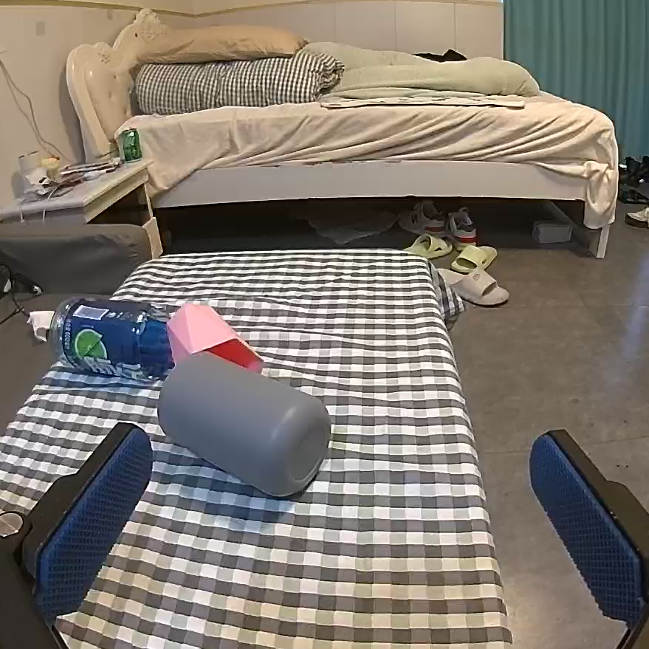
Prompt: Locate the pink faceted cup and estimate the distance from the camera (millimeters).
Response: (203,334), 343 mm

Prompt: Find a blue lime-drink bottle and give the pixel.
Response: (114,344)

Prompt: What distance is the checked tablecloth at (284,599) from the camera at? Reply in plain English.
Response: About 213 mm.

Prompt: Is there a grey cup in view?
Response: Yes.

